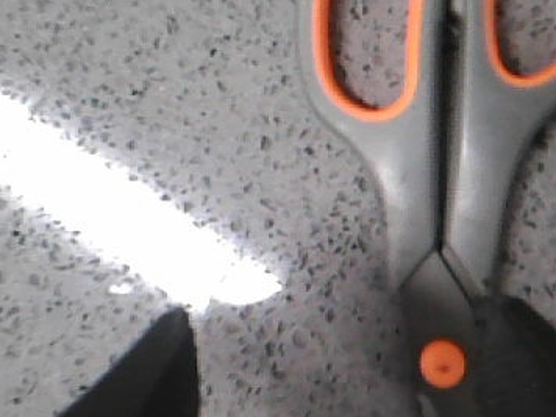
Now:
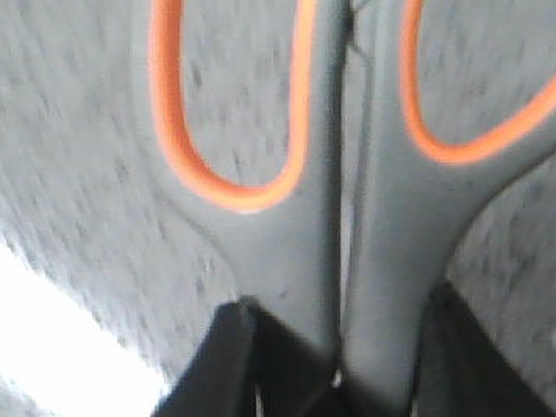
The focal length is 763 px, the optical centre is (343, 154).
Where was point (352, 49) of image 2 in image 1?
moved
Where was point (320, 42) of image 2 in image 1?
moved
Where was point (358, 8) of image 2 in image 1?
moved
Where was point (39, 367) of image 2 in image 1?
[98, 229]
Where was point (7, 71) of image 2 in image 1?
out of view
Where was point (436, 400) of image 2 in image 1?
on the gripper
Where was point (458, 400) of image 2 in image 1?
on the gripper
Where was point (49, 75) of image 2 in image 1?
out of view
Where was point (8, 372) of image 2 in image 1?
[67, 235]
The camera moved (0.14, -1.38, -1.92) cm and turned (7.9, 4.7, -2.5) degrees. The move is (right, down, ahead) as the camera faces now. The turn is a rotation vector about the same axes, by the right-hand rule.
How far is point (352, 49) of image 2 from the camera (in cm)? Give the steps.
Match in image 1: it moved, so can't triangulate
Depth by eye ≈ 12.5 cm
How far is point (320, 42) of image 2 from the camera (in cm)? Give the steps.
Match in image 1: it moved, so can't triangulate
Depth by eye ≈ 11.5 cm
